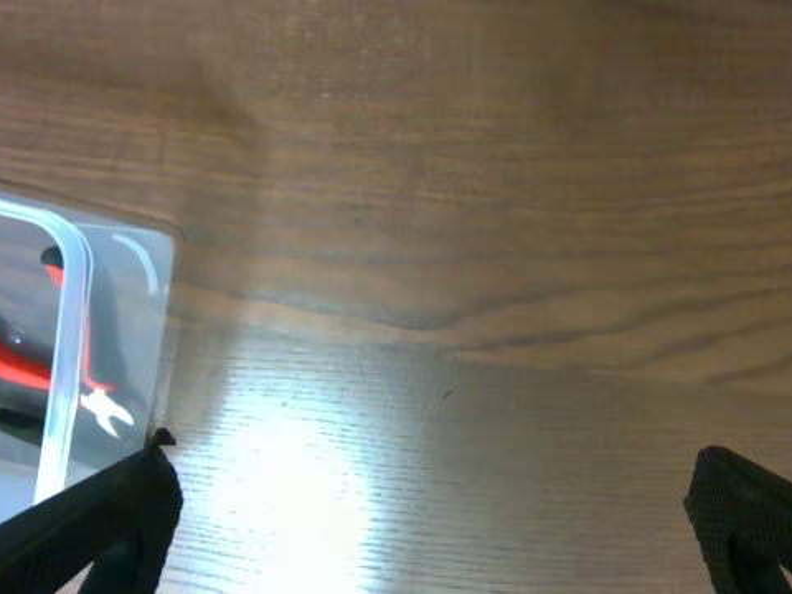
Question: Is the pliers at 5,357 to the gripper's left or to its right?
Answer: Left, judging by the image.

Question: how far till the fingertips are even with the pliers at 5,357
In inches, please.
Answer: Around 7.3 inches to go.

